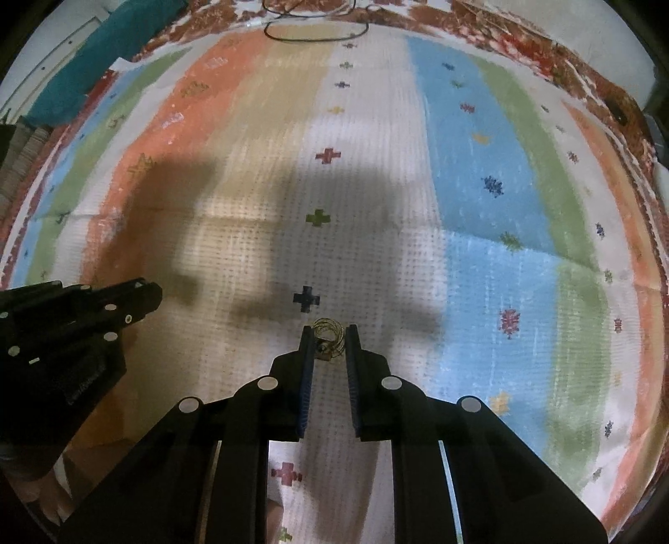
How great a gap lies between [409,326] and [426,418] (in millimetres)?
89

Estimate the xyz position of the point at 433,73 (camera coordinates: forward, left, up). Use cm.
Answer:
(23.8, -12.9, 25.8)

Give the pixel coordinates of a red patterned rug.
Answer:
(501, 25)

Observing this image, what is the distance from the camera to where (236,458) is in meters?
0.048

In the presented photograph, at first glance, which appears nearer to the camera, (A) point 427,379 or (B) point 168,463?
(B) point 168,463

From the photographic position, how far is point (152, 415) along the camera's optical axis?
0.422ft

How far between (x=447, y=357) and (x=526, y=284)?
88 mm

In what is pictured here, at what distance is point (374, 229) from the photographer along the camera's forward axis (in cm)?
16.6

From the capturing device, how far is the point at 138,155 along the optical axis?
19.5cm

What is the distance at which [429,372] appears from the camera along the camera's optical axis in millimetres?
140

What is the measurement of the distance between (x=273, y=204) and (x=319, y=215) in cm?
3.5

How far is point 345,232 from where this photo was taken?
0.167 m

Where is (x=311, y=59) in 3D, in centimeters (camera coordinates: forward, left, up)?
(24.0, 2.8, 27.0)

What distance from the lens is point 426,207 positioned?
172 millimetres

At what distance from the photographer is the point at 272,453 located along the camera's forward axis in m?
0.127

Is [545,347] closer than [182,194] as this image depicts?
Yes

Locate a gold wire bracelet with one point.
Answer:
(328,330)

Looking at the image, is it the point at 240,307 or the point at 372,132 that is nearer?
the point at 240,307
